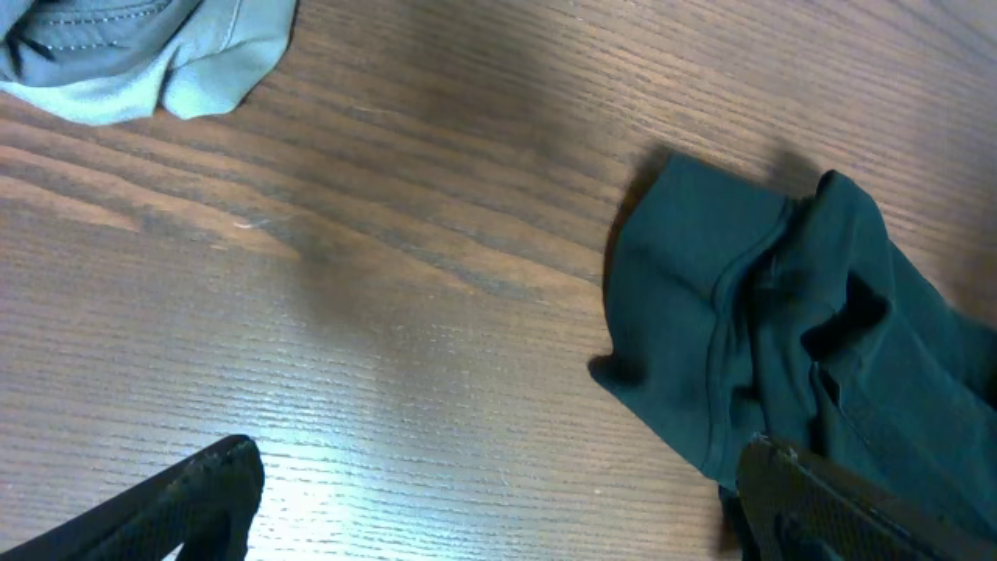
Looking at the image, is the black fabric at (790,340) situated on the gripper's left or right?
Right!
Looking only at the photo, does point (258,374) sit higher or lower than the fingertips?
In the photo, point (258,374) appears higher than the fingertips.
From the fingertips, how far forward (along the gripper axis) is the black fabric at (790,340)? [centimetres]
Close to 13.8 cm.
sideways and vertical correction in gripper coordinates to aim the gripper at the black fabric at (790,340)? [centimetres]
The gripper should go 14.1 cm to the right and 6.3 cm down.
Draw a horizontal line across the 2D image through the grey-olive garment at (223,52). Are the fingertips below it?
Yes.
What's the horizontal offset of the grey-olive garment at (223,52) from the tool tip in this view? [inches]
That's 4.2 in to the left.
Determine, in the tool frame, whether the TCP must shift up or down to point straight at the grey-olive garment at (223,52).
The gripper should go up.
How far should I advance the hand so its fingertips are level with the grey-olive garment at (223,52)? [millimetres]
142 mm in the pointing direction.
